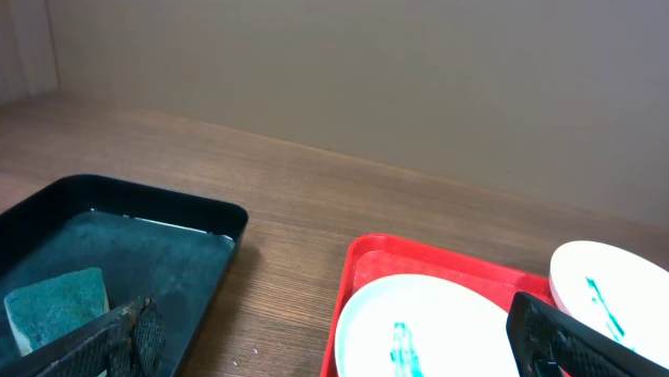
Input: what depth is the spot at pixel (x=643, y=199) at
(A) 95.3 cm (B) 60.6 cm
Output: B
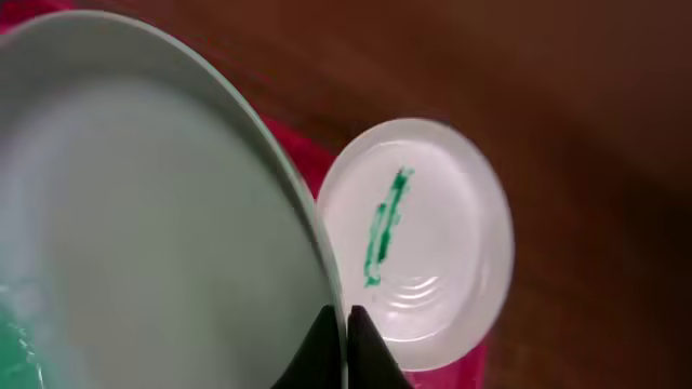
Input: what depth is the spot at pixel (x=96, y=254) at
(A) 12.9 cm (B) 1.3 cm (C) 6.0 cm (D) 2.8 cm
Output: A
